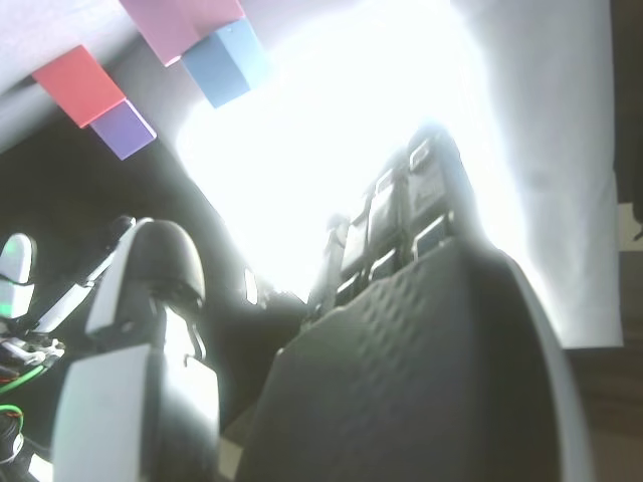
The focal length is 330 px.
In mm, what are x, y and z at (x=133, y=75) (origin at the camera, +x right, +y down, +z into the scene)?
(-349, -300, 541)

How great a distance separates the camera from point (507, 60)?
0.36 meters

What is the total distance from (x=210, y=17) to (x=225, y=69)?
3.8cm

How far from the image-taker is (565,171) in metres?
0.43

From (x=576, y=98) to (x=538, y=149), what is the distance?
0.07 m

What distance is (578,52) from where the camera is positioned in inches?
13.35

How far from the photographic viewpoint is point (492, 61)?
366 mm

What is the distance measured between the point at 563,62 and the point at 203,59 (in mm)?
361

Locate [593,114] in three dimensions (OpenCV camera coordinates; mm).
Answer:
(285, -162, 374)

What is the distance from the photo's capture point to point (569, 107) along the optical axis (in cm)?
37.6

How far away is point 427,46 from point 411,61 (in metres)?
0.02

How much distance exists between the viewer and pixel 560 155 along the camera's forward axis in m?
0.41

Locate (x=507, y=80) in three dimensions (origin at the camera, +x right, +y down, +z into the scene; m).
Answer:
(0.186, -0.200, 0.375)

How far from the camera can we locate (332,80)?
42.9cm

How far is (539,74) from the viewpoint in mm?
363

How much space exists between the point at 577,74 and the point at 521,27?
0.08 metres

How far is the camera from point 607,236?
0.47 m

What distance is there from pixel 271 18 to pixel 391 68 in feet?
0.51
